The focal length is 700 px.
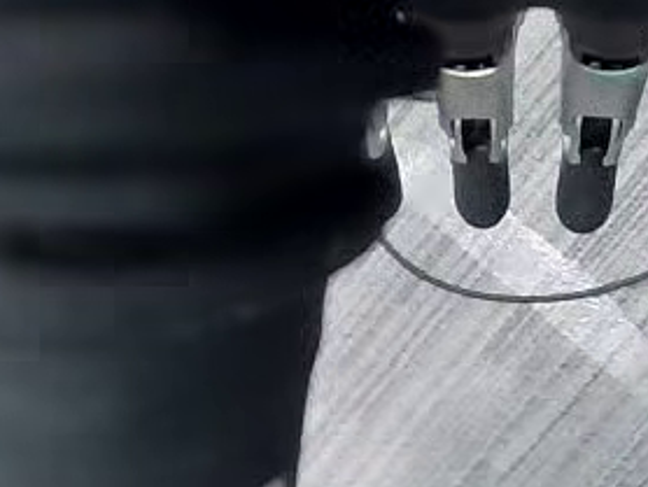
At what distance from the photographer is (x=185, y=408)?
70 millimetres

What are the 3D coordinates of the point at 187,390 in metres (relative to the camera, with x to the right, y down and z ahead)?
(-0.012, 0.014, 0.069)

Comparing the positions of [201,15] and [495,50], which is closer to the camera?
[201,15]

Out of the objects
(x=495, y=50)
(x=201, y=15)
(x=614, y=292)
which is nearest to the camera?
(x=201, y=15)

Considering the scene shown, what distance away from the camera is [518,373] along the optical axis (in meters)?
0.666

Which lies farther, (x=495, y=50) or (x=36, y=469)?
(x=495, y=50)

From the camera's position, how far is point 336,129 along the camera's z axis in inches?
2.58

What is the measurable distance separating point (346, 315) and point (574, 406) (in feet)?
0.889

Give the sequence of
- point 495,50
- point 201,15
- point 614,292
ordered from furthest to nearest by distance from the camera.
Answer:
point 614,292 → point 495,50 → point 201,15

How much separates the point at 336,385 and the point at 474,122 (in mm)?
663

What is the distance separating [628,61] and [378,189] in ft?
0.242

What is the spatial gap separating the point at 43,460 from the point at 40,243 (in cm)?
2.2

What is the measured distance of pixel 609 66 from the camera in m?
0.126

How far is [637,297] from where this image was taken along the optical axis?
62.2 centimetres

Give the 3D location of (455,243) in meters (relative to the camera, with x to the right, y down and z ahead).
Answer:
(0.133, -0.001, 0.727)

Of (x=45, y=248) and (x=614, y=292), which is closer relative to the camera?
(x=45, y=248)

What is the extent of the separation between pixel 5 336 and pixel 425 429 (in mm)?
682

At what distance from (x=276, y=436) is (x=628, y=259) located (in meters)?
0.625

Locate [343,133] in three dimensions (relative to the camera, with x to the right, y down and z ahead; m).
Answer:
(0.002, -0.009, 0.066)

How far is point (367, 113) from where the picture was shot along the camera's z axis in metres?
0.068

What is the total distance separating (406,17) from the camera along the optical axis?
2.70 inches

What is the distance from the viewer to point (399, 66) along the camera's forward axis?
0.224 feet

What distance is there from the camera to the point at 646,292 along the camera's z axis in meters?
0.618
